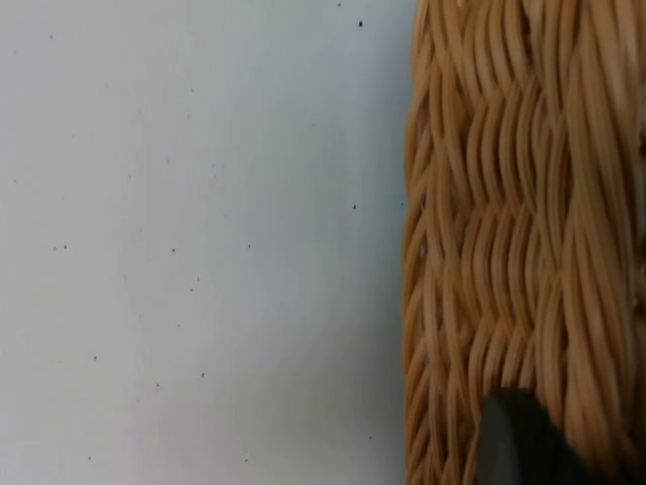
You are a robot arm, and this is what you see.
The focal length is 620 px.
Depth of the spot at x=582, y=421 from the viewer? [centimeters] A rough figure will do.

9

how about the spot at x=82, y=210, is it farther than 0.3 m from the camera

No.

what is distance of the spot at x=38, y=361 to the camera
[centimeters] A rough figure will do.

16

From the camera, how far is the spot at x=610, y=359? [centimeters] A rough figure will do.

9

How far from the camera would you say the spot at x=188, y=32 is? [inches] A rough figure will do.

7

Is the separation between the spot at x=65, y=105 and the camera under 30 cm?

Yes.

